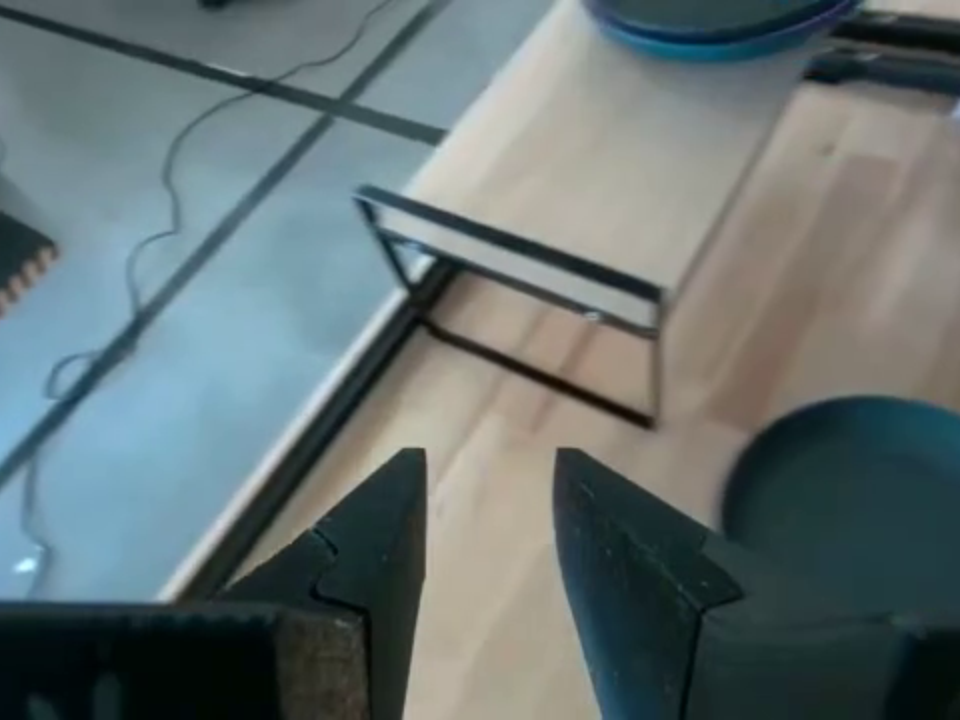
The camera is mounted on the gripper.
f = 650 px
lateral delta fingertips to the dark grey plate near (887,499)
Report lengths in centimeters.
right: 27 centimeters
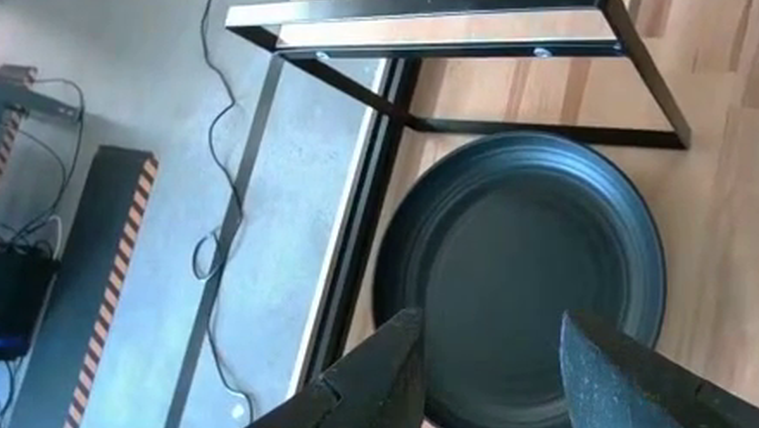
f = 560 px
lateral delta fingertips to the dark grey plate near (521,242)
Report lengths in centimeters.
right: 4 centimeters
